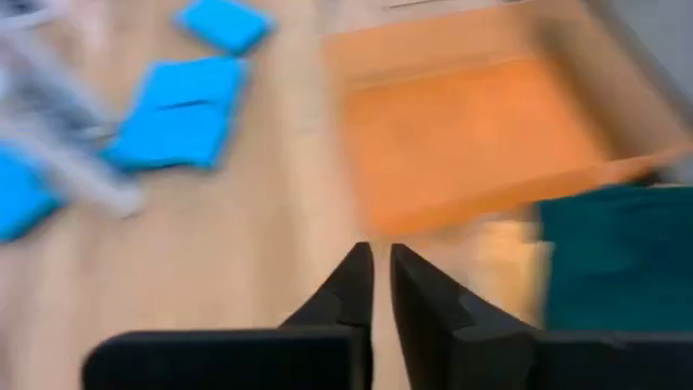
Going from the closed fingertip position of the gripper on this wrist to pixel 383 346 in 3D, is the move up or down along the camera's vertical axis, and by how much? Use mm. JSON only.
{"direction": "down", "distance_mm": 93}

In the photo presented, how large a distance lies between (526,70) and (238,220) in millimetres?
340

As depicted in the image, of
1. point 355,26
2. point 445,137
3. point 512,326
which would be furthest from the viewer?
point 355,26

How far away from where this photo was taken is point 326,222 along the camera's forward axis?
311mm

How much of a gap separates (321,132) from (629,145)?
27.7 centimetres

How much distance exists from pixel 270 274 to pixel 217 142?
0.14 metres

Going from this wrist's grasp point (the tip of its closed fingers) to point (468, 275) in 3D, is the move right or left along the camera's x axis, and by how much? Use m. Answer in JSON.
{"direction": "right", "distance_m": 0.087}

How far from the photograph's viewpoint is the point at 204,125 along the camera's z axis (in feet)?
1.10

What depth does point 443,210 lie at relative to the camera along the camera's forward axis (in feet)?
0.99

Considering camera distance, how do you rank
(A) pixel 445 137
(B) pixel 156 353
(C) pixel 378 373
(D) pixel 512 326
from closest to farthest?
(B) pixel 156 353
(D) pixel 512 326
(C) pixel 378 373
(A) pixel 445 137

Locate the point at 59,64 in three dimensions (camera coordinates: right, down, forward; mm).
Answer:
(-340, -156, 410)

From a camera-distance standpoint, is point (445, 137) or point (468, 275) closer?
point (468, 275)

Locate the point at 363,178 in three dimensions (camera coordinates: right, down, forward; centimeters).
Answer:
(1.4, -1.8, 33.0)

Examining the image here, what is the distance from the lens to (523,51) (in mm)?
381

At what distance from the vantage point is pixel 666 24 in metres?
0.39

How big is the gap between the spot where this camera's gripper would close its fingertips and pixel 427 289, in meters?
0.04

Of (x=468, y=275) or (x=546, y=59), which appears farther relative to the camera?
(x=546, y=59)

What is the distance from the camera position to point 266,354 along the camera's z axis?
1.41 inches

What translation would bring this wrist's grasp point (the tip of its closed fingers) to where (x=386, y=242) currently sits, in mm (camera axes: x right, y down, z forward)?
(22, 20, 192)

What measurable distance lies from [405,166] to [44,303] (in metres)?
0.33

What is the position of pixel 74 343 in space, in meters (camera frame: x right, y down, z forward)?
(-0.214, 0.114, 0.272)

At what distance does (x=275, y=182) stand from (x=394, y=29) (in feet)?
0.58

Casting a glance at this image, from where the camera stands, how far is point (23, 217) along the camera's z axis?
30.6 centimetres

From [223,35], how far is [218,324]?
31.7 centimetres

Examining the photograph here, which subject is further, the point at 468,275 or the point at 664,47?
the point at 664,47

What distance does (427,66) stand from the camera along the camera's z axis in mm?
377

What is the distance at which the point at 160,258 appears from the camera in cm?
30.1
